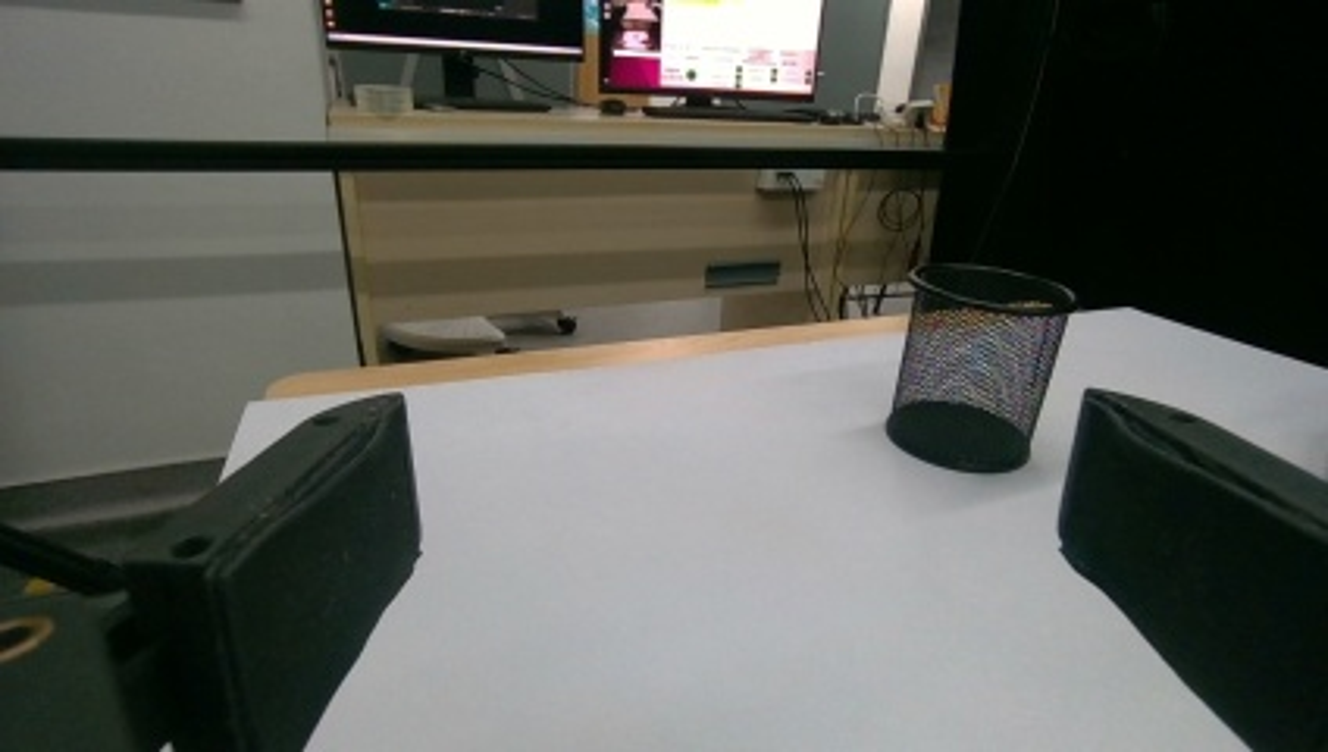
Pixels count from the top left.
Guess the length of the cup at pixel (988, 318).
=> 12.4 centimetres
Tell me how far into the scene the cup at pixel (988, 318) sits, measured from the camera.
=> 34.6 centimetres
